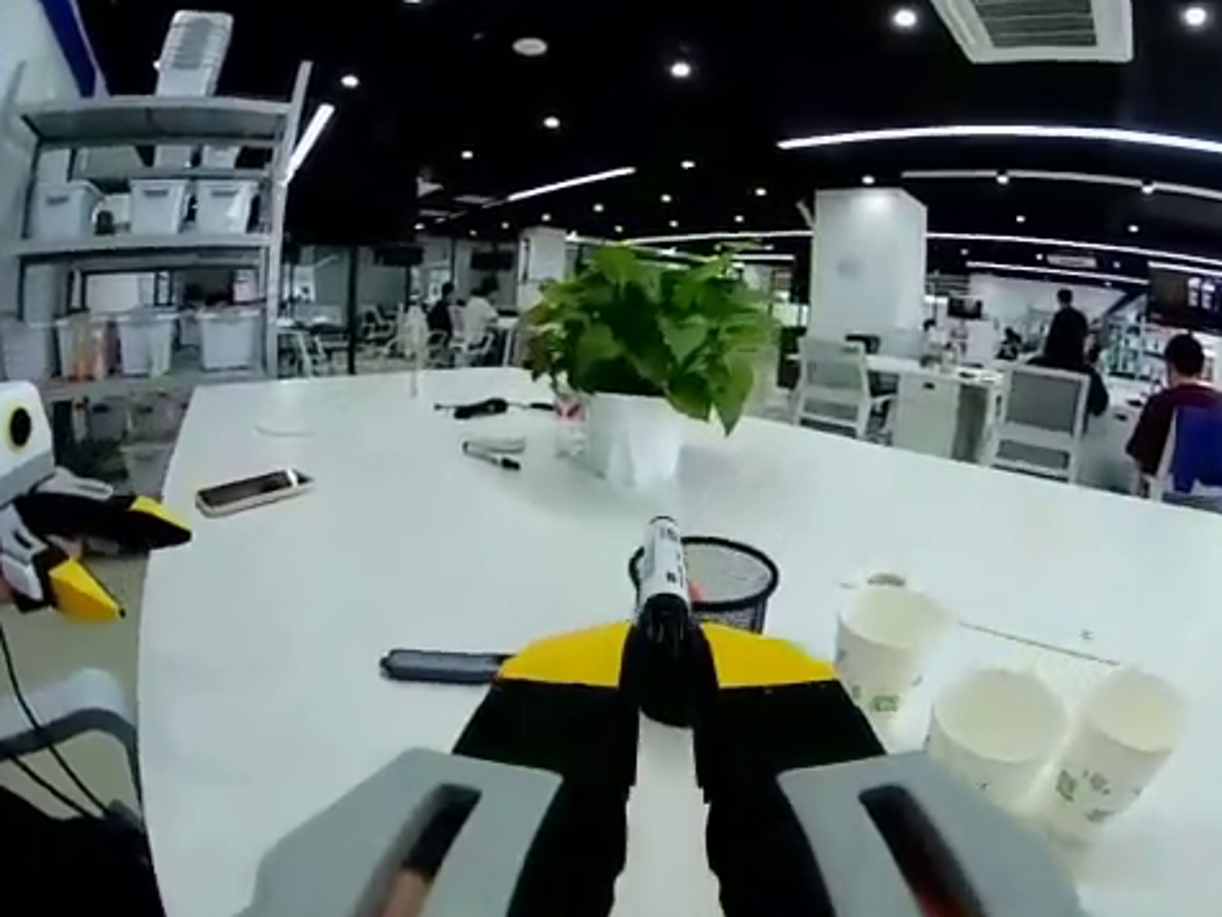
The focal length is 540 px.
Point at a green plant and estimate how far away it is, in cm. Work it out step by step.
Position in the image: (632, 327)
Edge pixels: (545, 292), (760, 353)
Size in pixels = sqrt((760 - 545)**2 + (353 - 292)**2) = 223 px
True size ~ 30.9 cm
Depth = focal length * true size / size in pixels = 540 * 30.9 / 223 = 74.8 cm
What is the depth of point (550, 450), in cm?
83.7
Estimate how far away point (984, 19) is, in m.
1.719
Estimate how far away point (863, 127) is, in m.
3.851
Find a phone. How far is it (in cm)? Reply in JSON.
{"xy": [227, 499], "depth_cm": 46.4}
